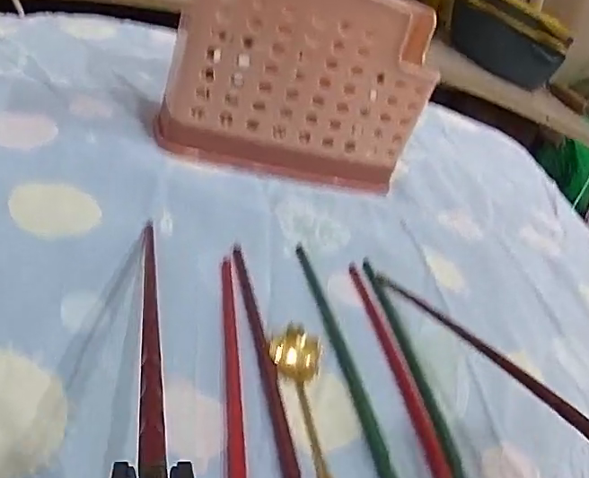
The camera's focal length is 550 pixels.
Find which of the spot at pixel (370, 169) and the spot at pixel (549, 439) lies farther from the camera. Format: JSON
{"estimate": "spot at pixel (370, 169)"}
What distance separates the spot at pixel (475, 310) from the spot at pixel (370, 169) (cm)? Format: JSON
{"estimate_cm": 13.3}
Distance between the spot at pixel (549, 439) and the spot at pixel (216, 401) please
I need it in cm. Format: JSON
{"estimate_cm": 20.5}
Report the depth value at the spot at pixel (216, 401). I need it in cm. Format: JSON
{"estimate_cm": 22.9}
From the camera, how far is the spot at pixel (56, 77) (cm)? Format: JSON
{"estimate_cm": 40.7}
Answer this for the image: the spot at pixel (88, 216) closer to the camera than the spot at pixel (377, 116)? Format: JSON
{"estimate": true}
